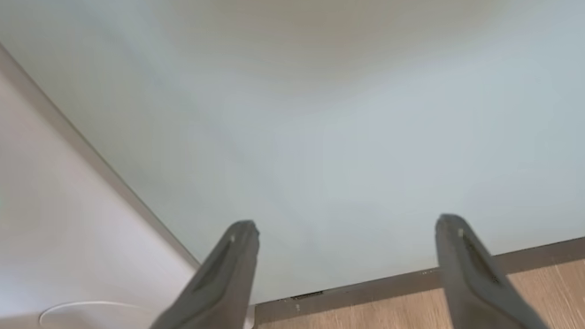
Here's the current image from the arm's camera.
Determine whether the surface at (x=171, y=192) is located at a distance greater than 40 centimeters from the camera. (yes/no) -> No.
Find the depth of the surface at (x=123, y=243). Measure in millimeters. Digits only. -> 296
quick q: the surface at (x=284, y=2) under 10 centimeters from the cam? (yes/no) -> No.
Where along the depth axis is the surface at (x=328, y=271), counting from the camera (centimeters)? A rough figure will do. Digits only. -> 34
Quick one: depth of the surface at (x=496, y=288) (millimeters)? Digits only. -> 78
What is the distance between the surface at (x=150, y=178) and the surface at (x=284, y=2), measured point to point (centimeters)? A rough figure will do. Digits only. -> 13
